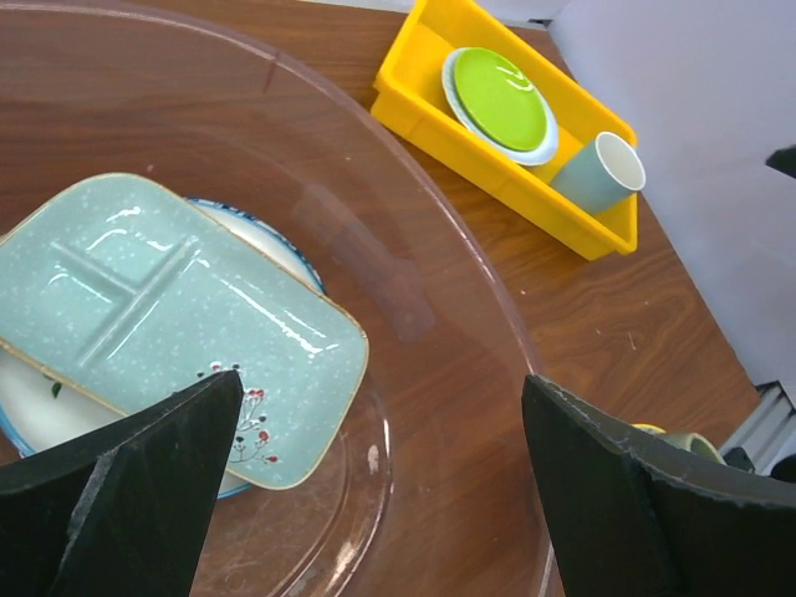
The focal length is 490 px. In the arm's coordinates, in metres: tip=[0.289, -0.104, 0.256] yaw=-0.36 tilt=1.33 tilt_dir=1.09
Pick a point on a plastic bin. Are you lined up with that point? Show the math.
Plastic bin: at (411, 106)
Going straight down, the gripper lands at: (255, 461)
Gap right in the picture: about 0.114 m
Gap up in the picture: about 0.362 m
Picture right, in the arm's axes = (cos(yaw), sin(yaw)) = (cos(-0.36), sin(-0.36)) = (0.936, -0.352)
Picture up, in the arm's axes = (-sin(yaw), cos(yaw)) = (0.352, 0.936)
Move = gap right * picture right + gap up * picture up = 0.114 * (0.936, -0.352) + 0.362 * (0.352, 0.936) = (0.234, 0.299) m
Target = tip + move = (0.289, -0.104) + (0.234, 0.299) = (0.523, 0.195) m
Distance to move = sqrt(0.234^2 + 0.299^2) = 0.380 m
Lined up (within 0.02 m)? 0.380 >= 0.02, so no
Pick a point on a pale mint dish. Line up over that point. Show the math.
Pale mint dish: at (133, 299)
Going straight down, the gripper lands at: (255, 461)
Gap right in the picture: about -0.085 m
Gap up in the picture: about 0.091 m
Picture right, in the arm's axes = (cos(yaw), sin(yaw)) = (cos(-0.36), sin(-0.36)) = (0.936, -0.352)
Picture up, in the arm's axes = (-sin(yaw), cos(yaw)) = (0.352, 0.936)
Move = gap right * picture right + gap up * picture up = -0.085 * (0.936, -0.352) + 0.091 * (0.352, 0.936) = (-0.048, 0.115) m
Target = tip + move = (0.289, -0.104) + (-0.048, 0.115) = (0.241, 0.011) m
Distance to move = sqrt((-0.048)^2 + 0.115^2) = 0.125 m
Already lined up (within 0.02 m)? 0.125 >= 0.02, so no
